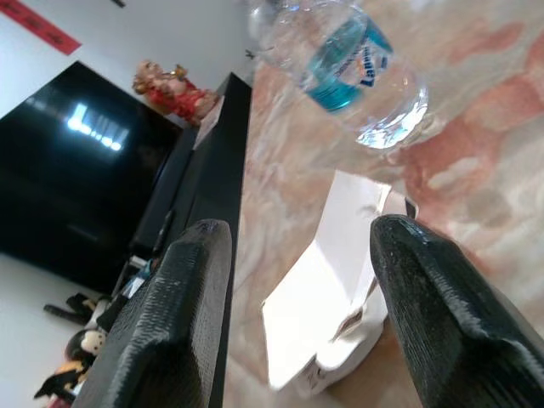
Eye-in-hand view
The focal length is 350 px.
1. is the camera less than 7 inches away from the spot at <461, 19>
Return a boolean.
false
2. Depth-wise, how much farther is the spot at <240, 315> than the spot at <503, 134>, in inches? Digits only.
4.3
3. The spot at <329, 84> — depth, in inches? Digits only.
7.4
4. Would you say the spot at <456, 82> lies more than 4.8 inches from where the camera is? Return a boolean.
true
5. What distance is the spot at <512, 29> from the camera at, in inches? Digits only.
7.4
